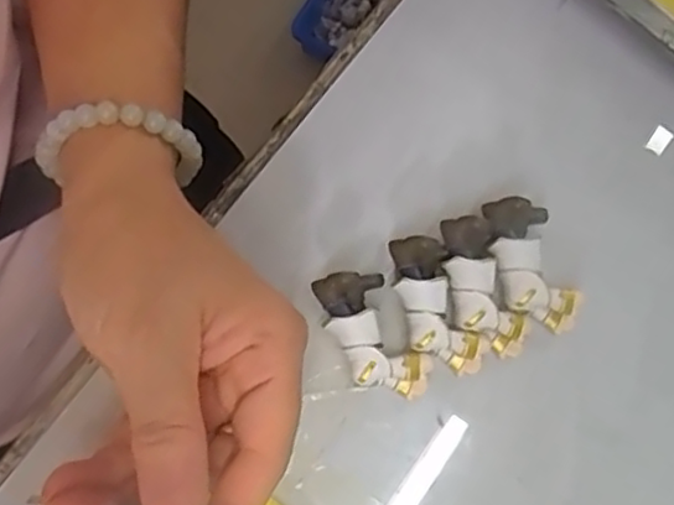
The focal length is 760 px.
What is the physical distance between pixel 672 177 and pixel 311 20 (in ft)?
3.06

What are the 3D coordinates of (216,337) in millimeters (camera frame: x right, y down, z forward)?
(-35, 24, 217)

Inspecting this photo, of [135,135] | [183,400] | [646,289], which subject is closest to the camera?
[183,400]

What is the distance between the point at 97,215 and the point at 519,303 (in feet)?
0.47

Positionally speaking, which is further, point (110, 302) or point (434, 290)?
point (434, 290)

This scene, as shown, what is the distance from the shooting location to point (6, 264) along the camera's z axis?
1.109 feet

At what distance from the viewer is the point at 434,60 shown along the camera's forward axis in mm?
303

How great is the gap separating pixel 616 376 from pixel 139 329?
17.0 cm

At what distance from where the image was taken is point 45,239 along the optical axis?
1.135 feet

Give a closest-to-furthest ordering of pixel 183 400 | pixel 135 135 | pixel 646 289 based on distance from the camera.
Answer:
pixel 183 400
pixel 135 135
pixel 646 289

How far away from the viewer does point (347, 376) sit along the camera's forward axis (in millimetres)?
266

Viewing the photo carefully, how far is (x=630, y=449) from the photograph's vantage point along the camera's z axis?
26.9cm

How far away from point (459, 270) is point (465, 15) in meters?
0.11

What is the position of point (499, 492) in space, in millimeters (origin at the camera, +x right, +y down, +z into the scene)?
(56, 83, 262)

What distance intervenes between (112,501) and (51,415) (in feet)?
0.21

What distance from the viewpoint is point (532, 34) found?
29.8 cm

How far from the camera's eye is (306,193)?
284 mm

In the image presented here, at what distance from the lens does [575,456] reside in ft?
0.88

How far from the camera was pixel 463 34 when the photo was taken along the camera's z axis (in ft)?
0.99

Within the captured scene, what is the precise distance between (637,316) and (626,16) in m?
0.11

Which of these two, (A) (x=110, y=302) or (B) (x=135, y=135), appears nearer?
(A) (x=110, y=302)

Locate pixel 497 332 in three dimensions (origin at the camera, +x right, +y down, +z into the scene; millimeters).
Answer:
(56, 28, 264)
